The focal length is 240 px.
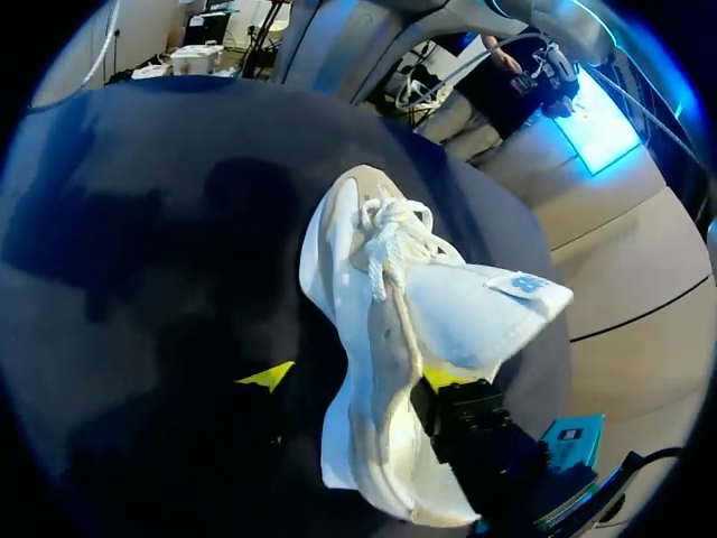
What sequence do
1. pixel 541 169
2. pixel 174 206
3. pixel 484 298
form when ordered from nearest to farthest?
pixel 484 298 < pixel 174 206 < pixel 541 169

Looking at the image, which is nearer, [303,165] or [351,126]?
[303,165]

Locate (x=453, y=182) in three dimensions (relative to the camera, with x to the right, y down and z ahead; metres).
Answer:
(0.178, -0.169, 0.383)

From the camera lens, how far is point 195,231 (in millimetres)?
161

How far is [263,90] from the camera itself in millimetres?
255

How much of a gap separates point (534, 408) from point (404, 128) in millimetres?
598

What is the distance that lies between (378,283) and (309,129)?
0.260 metres

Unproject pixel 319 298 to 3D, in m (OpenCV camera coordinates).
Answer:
(-0.027, 0.018, 0.177)

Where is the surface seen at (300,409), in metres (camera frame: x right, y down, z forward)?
(-0.042, 0.102, 0.156)

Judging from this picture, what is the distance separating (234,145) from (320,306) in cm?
19.7

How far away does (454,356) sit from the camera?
2.85 inches

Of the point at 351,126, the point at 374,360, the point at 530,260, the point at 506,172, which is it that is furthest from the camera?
the point at 506,172

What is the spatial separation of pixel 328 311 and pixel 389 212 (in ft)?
0.289

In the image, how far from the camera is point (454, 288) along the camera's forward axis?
87 mm

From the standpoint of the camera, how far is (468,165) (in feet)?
1.521

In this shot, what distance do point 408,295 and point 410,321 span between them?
0.45 inches

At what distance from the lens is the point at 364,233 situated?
0.453ft

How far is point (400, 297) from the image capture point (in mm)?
96

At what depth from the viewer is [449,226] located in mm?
321

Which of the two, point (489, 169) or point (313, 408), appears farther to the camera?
point (489, 169)

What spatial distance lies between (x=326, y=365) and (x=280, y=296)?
0.217ft

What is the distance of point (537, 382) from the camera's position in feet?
1.073

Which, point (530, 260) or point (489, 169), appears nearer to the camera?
point (530, 260)
